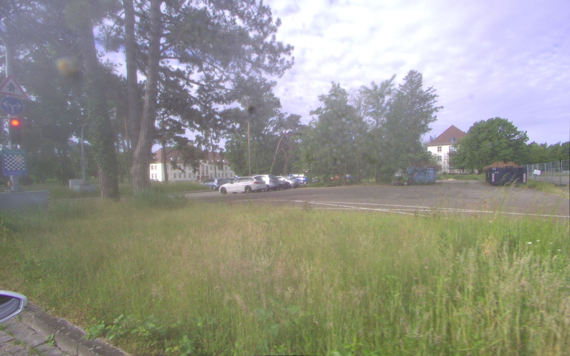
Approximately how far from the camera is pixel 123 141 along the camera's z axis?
73886 millimetres

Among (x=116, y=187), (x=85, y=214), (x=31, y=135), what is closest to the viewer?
(x=85, y=214)

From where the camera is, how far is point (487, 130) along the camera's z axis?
6482cm

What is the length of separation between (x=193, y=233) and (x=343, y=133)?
26519 millimetres

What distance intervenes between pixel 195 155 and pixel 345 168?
69.1ft

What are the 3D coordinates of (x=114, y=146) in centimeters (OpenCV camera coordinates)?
(-757, -159, 1288)

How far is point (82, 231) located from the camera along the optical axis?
6458 millimetres

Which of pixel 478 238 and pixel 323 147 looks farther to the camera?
pixel 323 147

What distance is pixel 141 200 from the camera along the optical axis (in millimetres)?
10167

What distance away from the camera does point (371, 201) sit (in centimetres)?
1294

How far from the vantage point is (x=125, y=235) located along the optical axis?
5909 millimetres

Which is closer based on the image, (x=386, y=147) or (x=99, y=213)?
(x=99, y=213)

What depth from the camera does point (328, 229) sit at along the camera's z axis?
540 centimetres

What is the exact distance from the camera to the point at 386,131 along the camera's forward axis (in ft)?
84.3

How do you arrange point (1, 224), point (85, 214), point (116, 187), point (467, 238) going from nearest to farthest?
point (467, 238) < point (1, 224) < point (85, 214) < point (116, 187)

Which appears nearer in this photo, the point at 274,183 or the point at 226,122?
the point at 226,122

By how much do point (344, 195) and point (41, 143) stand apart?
2724cm

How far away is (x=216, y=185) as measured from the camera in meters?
37.1

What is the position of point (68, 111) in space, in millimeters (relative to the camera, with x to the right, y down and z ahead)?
(-25155, -8013, 33728)

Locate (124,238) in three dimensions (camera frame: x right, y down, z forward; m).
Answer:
(-3.32, 1.08, 5.99)

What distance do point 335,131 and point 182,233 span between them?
25.8 metres

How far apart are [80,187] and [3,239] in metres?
24.3

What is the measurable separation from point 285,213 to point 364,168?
24639 millimetres
